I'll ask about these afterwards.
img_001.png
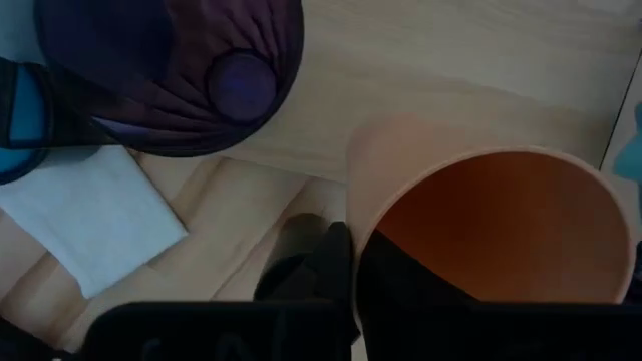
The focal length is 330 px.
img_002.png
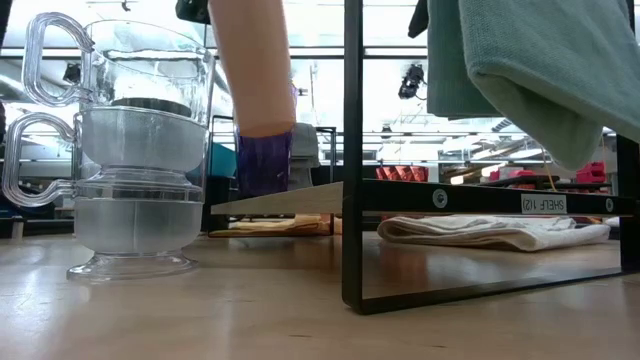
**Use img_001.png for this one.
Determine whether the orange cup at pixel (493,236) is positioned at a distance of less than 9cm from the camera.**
no

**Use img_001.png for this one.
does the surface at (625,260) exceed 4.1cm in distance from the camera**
yes

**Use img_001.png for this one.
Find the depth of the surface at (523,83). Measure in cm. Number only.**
28.9

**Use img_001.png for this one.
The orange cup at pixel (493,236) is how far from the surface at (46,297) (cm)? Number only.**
40.9

